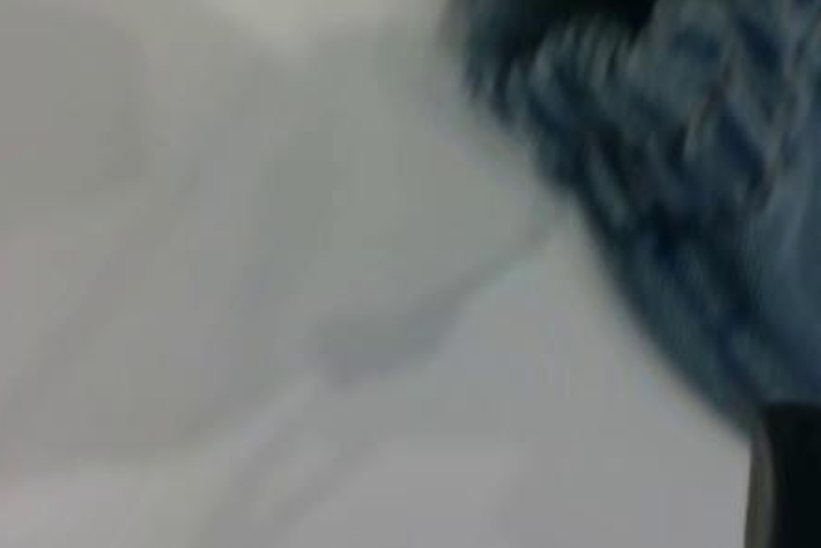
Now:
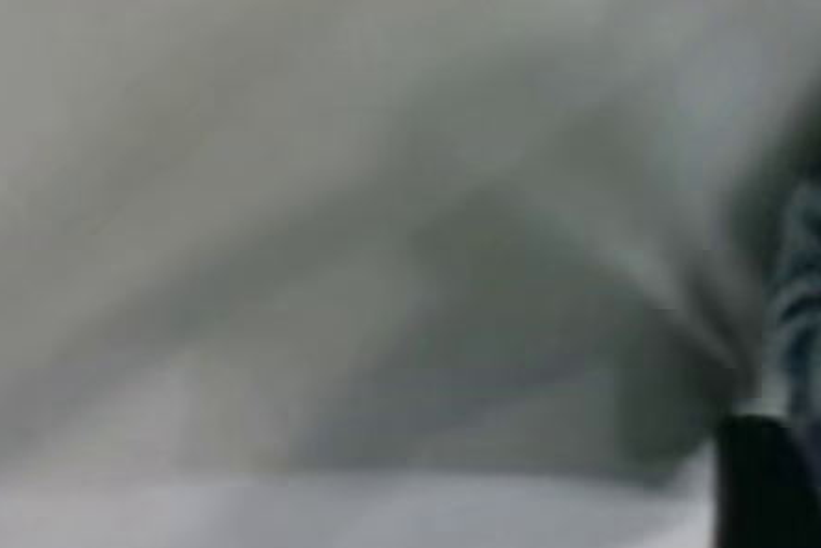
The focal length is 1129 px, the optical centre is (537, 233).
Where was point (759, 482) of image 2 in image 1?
on the gripper
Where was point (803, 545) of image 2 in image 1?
on the gripper
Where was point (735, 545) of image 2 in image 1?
on the gripper
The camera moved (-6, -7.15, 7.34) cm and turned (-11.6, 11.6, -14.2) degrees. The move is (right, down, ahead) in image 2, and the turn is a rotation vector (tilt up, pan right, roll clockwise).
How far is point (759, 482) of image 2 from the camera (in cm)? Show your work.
Same point in image 1: it moves with the camera, so can't triangulate
Depth by eye ≈ 10.6 cm
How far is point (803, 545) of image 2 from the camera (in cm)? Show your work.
Same point in image 1: it moves with the camera, so can't triangulate
Depth by eye ≈ 9.6 cm
